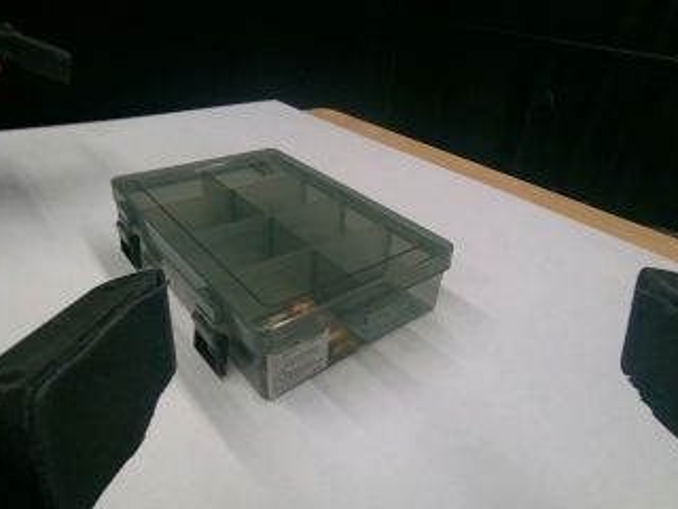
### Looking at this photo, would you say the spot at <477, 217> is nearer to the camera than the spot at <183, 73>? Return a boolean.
True

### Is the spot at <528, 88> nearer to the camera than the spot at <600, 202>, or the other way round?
The spot at <528, 88>

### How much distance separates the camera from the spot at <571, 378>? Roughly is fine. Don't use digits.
Twenty-five centimetres

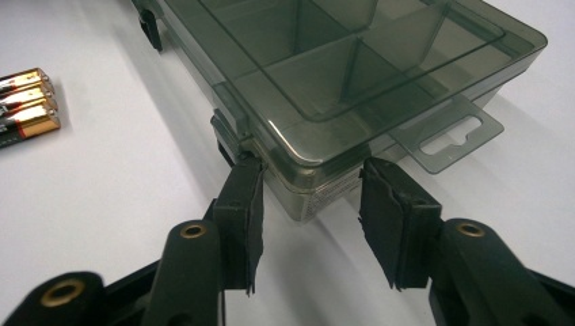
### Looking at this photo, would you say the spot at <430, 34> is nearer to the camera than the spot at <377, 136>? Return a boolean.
False

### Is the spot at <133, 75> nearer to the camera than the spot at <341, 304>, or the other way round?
The spot at <341, 304>

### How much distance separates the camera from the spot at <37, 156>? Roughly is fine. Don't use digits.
Fourteen centimetres

